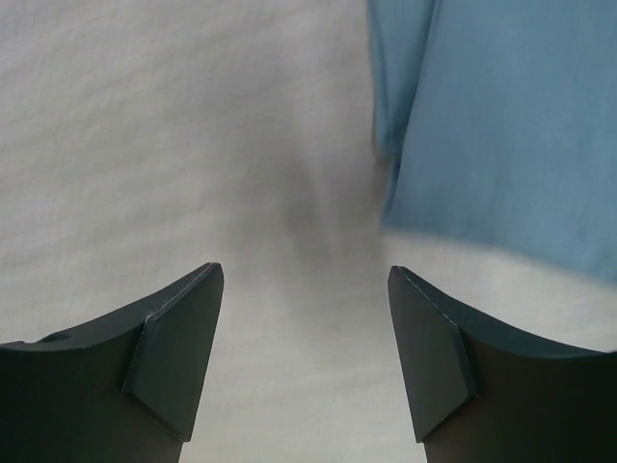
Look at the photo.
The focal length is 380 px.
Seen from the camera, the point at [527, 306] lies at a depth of 17.8cm.
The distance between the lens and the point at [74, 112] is 19.9cm.
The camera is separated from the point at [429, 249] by 18.1cm.
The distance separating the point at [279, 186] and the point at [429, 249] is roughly 7.9cm.
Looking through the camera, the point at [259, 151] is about 18.7cm away.
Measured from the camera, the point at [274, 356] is 20.2cm away.
